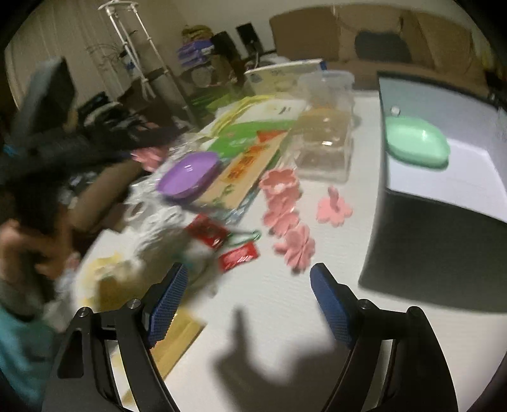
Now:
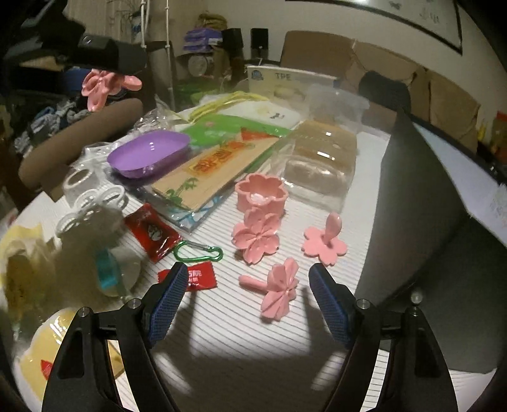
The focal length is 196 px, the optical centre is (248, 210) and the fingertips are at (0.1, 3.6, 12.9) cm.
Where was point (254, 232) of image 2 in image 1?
[277, 213]
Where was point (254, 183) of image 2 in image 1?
[273, 177]
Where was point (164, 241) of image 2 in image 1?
[219, 236]
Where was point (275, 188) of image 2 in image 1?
[290, 177]
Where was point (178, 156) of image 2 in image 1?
[213, 170]
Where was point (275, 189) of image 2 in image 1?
[289, 177]
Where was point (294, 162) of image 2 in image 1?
[302, 152]
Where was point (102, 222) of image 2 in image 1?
[170, 235]
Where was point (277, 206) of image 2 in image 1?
[291, 190]
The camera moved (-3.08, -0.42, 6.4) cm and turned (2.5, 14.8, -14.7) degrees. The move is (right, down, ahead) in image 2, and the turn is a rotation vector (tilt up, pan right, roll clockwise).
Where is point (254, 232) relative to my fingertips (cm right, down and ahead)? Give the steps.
Match in image 1: (277, 213)
Lens distortion: small
Corrected for the turn = (277, 213) rotated by (-2.5, -14.8, 14.7) degrees = (224, 222)
Shift in x = 224 - 254 = -30 px
Pixels from centre = 224 - 248 = -24 px
Depth = (focal length * move right - pixels from centre * move ahead) / shift = (196 * (-3.08) - (-24) * 6.4) / (-30) = (-603.68 - (-153.6)) / (-30) = -450.08 / (-30) = 15.0 cm
Right of the camera = (x - centre x) * depth / focal length = (254 - 248) * 15.0 / 196 = 0.5 cm
Down from the camera = (y - centre y) * depth / focal length = (232 - 210) * 15.0 / 196 = 1.7 cm
Offset = (right, down, depth) - fingertips = (0.5, 1.7, 15.0) - (0.1, 3.6, 12.9) = (0.4, -1.9, 2.1) cm
Between the fingers? no
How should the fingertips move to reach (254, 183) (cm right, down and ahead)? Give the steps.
Match in image 1: (273, 177)
Lens distortion: small
Corrected for the turn = (273, 177) rotated by (-2.5, -14.8, 14.7) degrees = (229, 187)
Shift in x = 229 - 254 = -25 px
Pixels from centre = 229 - 248 = -19 px
Depth = (focal length * move right - pixels from centre * move ahead) / shift = (196 * (-3.08) - (-19) * 6.4) / (-25) = (-603.68 - (-121.6)) / (-25) = -482.08 / (-25) = 19.3 cm
Right of the camera = (x - centre x) * depth / focal length = (254 - 248) * 19.3 / 196 = 0.6 cm
Down from the camera = (y - centre y) * depth / focal length = (183 - 210) * 19.3 / 196 = -2.7 cm
Offset = (right, down, depth) - fingertips = (0.6, -2.7, 19.3) - (0.1, 3.6, 12.9) = (0.5, -6.3, 6.4) cm
Between the fingers? no
